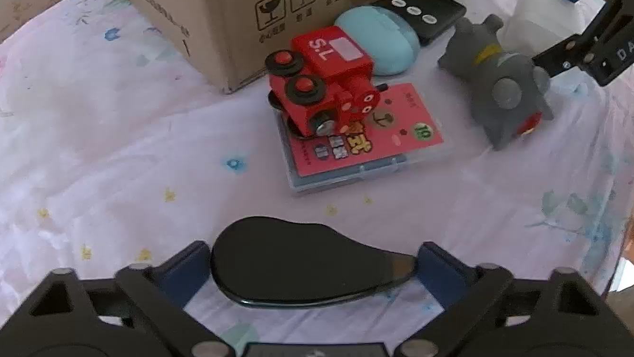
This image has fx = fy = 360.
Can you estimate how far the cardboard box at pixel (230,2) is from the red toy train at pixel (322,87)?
~2.4 inches
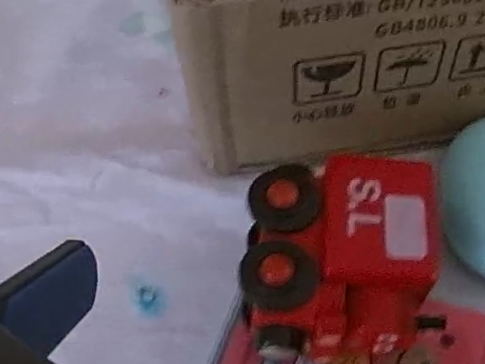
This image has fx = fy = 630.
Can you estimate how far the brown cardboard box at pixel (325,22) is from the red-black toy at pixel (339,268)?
~2.4 inches
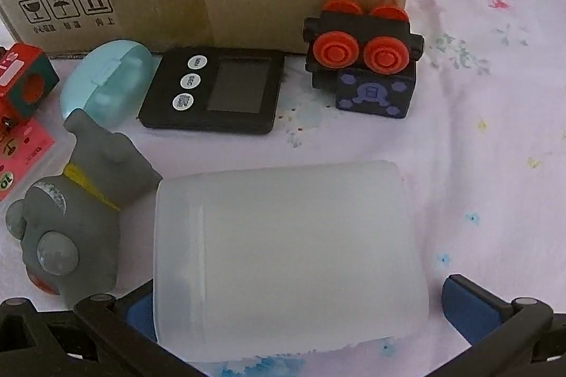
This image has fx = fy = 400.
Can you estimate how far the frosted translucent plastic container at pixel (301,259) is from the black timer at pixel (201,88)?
~4.4 inches
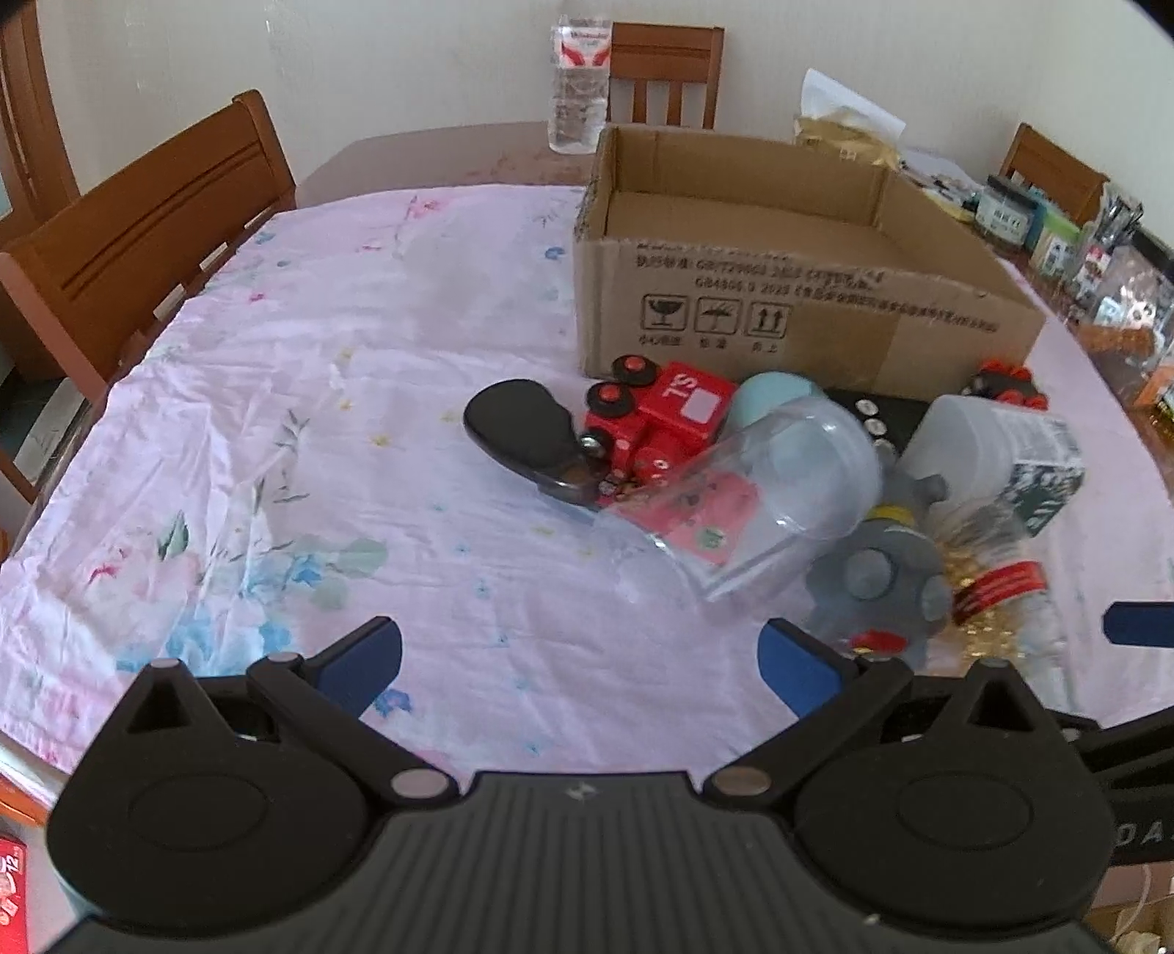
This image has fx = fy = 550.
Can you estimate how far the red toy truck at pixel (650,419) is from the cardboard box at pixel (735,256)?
~3.1 inches
